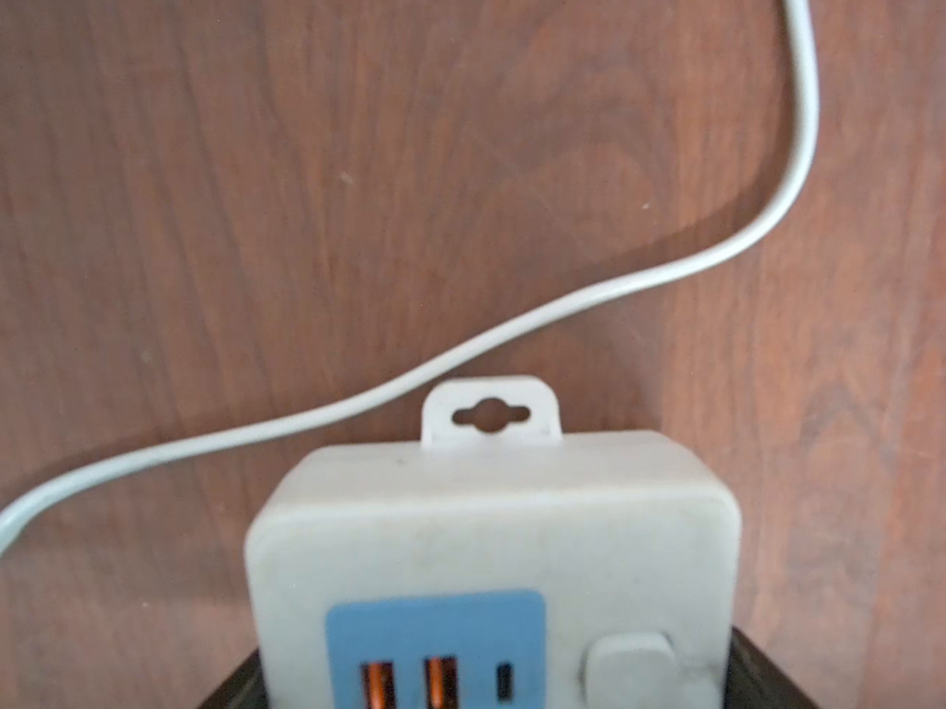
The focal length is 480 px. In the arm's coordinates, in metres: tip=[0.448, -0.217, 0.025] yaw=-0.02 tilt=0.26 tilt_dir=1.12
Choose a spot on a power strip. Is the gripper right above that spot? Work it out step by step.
Power strip: pixel (490, 583)
Going straight down, the gripper lands at: (510, 637)
Offset right in the picture ≈ -0.006 m
Offset up in the picture ≈ 0.028 m
Picture right, in the arm's axes = (cos(yaw), sin(yaw)) = (cos(-0.02), sin(-0.02)) = (1.000, -0.020)
Picture up, in the arm's axes = (-sin(yaw), cos(yaw)) = (0.020, 1.000)
Move = offset right × picture right + offset up × picture up = -0.006 × (1.000, -0.020) + 0.028 × (0.020, 1.000) = (-0.005, 0.028) m
Goal = tip + move = (0.448, -0.217) + (-0.005, 0.028) = (0.443, -0.189) m
Distance to move = √((-0.005)² + 0.028²) = 0.028 m
Lined up (within 0.02 m)? 0.028 ≥ 0.02, so no
